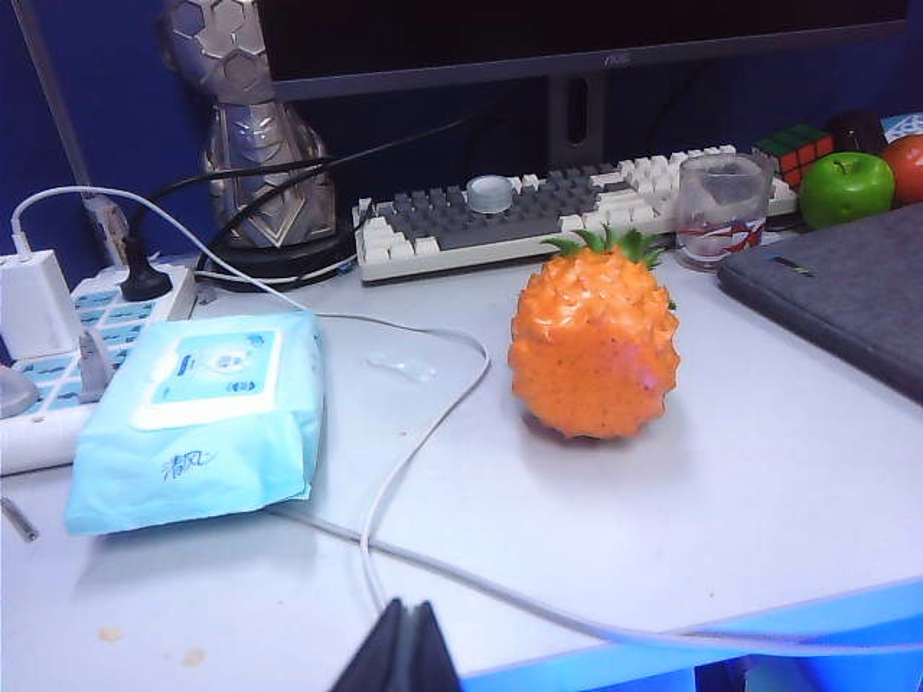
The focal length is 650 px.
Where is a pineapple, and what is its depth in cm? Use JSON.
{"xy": [594, 342], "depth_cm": 34.3}
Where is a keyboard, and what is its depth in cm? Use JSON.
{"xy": [550, 208], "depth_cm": 66.9}
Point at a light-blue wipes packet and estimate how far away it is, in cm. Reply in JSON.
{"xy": [202, 418], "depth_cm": 35.3}
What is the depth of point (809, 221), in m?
0.652
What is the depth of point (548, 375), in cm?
35.6
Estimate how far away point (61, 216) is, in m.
0.643
